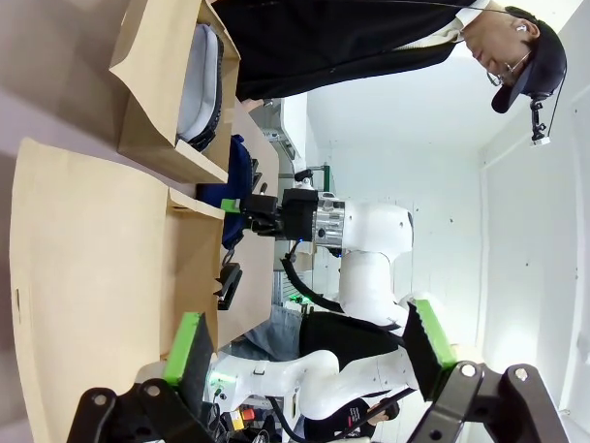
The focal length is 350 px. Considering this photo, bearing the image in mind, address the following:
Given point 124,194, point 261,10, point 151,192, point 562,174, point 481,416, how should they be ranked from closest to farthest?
1. point 481,416
2. point 124,194
3. point 151,192
4. point 261,10
5. point 562,174

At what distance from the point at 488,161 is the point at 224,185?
342.0 cm

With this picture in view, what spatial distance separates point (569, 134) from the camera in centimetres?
197.9

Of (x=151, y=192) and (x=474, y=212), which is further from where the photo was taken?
(x=474, y=212)

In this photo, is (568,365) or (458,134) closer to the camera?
(568,365)

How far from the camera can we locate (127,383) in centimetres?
29.4

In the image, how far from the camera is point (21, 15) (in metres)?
0.22

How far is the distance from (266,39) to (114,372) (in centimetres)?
68.7

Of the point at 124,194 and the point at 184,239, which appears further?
the point at 184,239

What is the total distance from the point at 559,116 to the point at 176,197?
2.85 metres

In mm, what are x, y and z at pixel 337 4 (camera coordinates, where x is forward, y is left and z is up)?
(606, -86, 433)

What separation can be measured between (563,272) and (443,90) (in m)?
1.77

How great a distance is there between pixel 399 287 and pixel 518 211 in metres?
1.36

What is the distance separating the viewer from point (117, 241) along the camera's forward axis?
0.30 meters

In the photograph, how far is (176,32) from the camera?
351 millimetres

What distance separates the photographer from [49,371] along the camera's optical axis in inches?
7.90

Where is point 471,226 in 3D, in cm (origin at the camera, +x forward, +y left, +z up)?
(328.7, -180.1, -4.6)

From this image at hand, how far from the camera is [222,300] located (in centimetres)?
73.0

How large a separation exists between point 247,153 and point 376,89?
8.160 feet

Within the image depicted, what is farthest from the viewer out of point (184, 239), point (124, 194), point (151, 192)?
point (184, 239)

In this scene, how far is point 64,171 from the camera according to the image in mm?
235

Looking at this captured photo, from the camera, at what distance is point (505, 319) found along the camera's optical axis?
2.72 metres

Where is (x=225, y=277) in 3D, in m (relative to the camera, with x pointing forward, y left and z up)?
(0.748, 0.152, -0.122)
